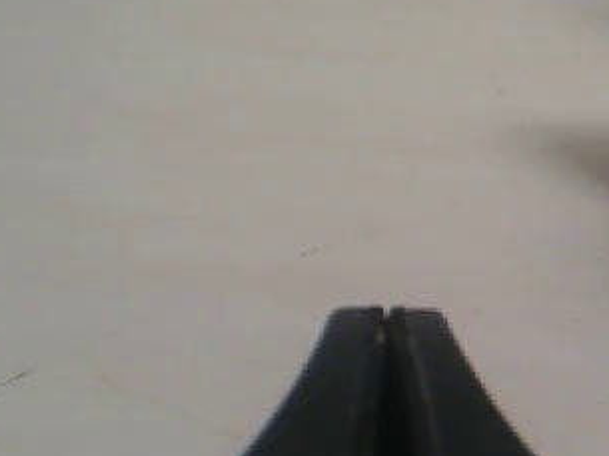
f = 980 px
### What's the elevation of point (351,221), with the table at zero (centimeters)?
about 0.0 cm

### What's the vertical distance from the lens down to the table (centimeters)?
about 26.7 cm

